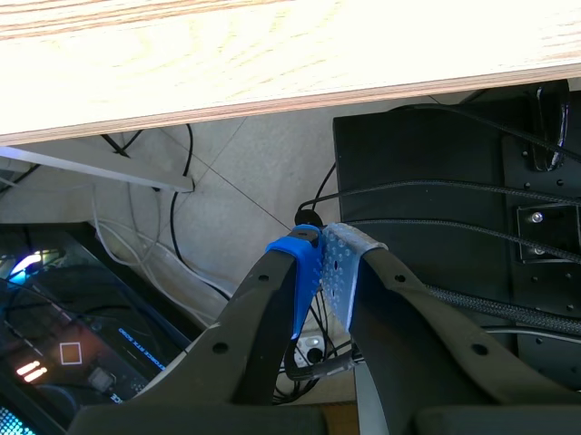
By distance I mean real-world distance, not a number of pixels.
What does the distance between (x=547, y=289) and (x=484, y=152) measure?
0.145m

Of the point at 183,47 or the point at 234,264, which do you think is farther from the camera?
the point at 234,264

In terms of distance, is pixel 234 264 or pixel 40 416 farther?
pixel 234 264

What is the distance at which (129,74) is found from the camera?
0.454 feet

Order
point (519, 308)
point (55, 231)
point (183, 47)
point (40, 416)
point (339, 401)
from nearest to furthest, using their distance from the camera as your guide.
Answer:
point (183, 47)
point (519, 308)
point (40, 416)
point (55, 231)
point (339, 401)

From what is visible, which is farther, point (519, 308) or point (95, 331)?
point (95, 331)

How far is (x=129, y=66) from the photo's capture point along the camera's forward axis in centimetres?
13.8

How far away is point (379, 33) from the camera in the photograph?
0.428ft

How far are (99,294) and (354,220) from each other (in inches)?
26.30

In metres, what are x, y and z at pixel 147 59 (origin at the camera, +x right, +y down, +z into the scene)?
(-0.057, -0.065, 0.138)

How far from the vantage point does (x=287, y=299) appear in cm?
9.6

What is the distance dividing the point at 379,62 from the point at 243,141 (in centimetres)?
77.2

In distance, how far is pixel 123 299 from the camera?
0.801 m

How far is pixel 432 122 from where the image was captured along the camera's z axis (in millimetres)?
354

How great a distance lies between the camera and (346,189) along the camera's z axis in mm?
364

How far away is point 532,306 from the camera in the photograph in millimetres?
342

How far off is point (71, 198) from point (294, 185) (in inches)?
22.98

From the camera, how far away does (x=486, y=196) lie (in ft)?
1.154

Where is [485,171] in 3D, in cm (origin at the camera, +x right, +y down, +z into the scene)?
(19.0, -5.3, 35.0)

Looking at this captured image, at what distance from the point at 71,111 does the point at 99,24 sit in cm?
3.6

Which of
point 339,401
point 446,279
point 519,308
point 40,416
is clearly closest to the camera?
point 519,308

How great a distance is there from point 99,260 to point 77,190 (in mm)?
246

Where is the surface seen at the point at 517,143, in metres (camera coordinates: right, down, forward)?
(0.215, -0.078, 0.338)
